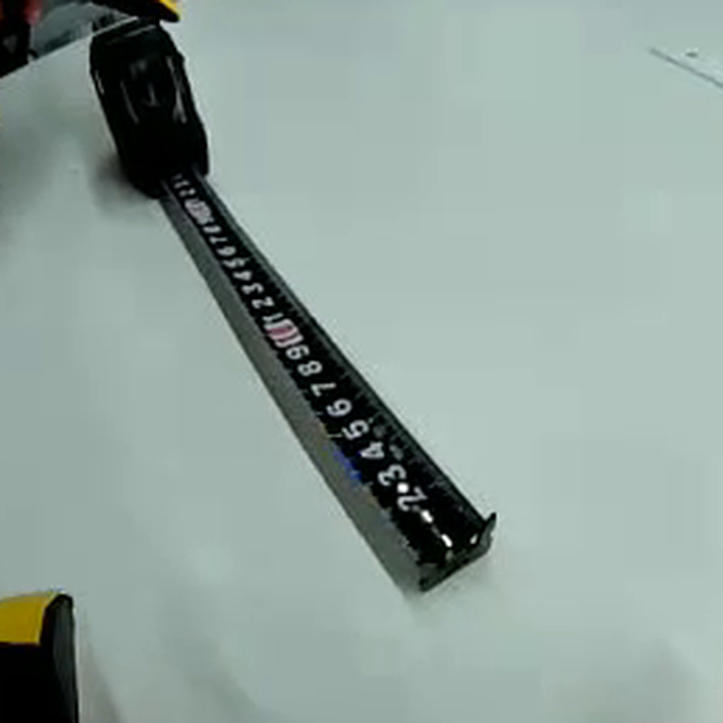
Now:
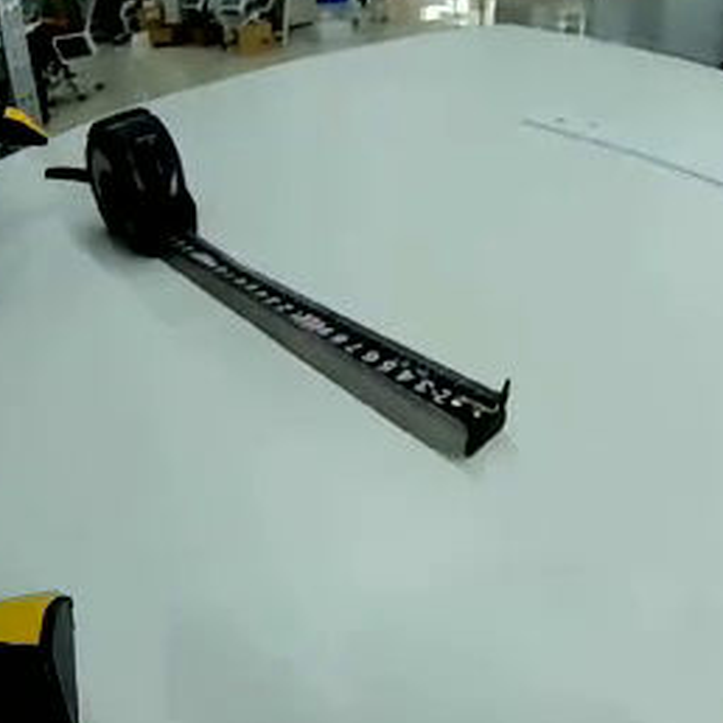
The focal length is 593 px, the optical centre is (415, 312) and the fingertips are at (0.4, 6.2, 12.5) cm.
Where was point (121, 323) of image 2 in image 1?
[109, 275]
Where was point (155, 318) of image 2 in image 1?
[142, 272]
